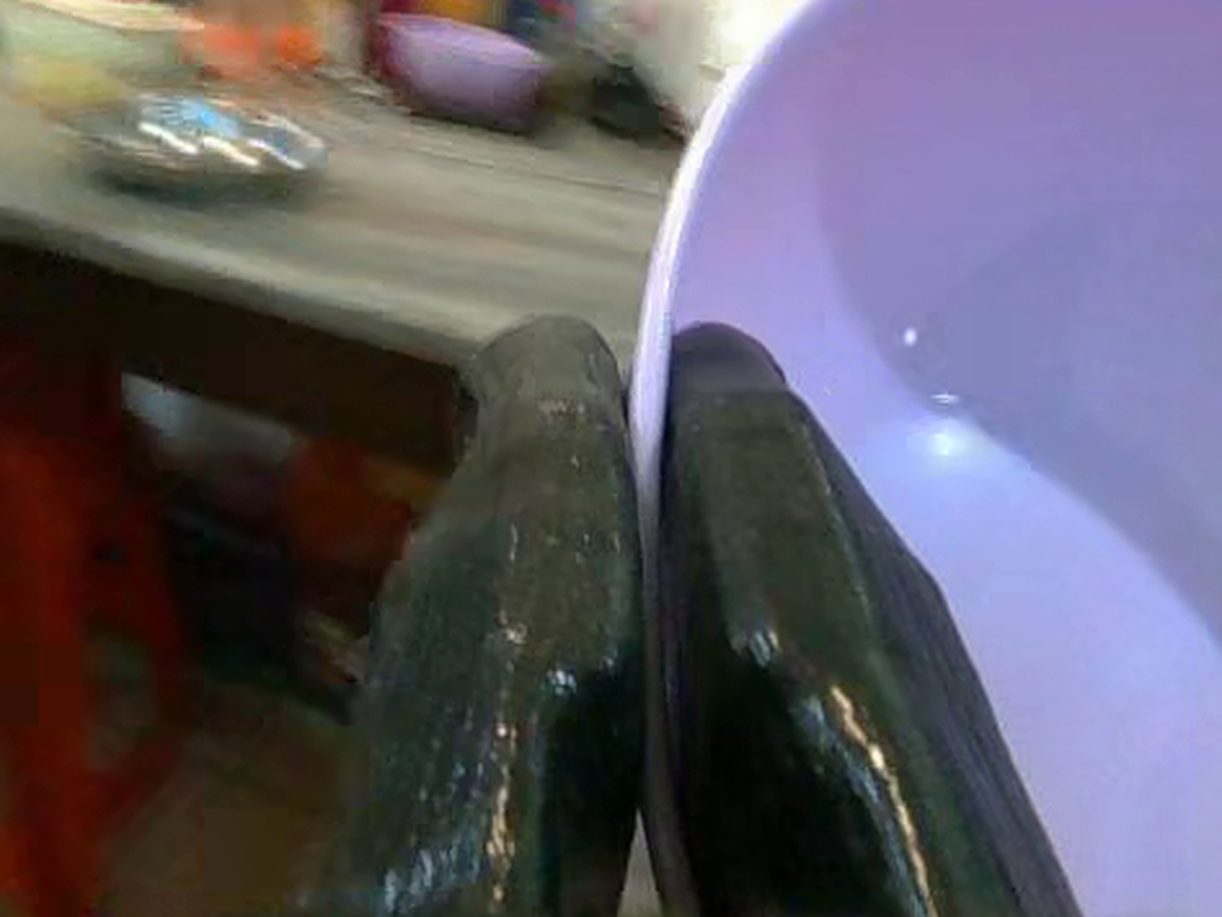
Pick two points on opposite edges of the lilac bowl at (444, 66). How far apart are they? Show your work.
True size ≈ 14.8 cm
Edges: (389, 55), (541, 86)
Apparent size = √((541 − 389)² + (86 − 55)²) = 155 px
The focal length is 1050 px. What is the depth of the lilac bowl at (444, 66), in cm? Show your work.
Depth = focal length × true size ÷ apparent size = 1050 × 14.8 ÷ 155 = 100.3 cm
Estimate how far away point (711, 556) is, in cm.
6.5
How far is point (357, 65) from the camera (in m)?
1.119
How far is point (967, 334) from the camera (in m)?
0.136
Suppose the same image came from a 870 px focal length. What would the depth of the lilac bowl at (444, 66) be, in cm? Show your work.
Depth = focal length × true size ÷ apparent size = 870 × 14.8 ÷ 155 = 83.1 cm
